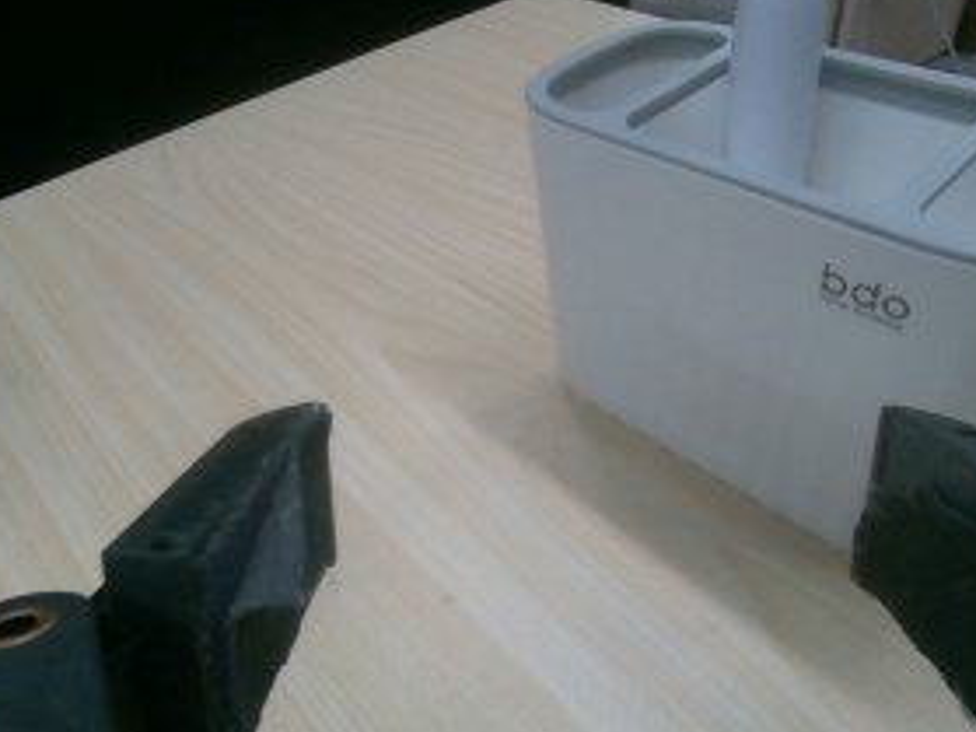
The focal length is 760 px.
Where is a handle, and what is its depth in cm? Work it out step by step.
Position in the image: (781, 61)
Opposite edges: (729, 70), (815, 80)
Size in pixels = sqrt((815 - 729)**2 + (80 - 70)**2) = 87 px
Real size ~ 2.3 cm
Distance from the camera = focal length * real size / size in pixels = 760 * 2.3 / 87 = 20.1 cm
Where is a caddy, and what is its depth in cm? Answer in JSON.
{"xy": [841, 271], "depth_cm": 16.6}
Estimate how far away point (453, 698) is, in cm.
20.8
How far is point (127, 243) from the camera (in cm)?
39.2
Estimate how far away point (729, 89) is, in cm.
21.1
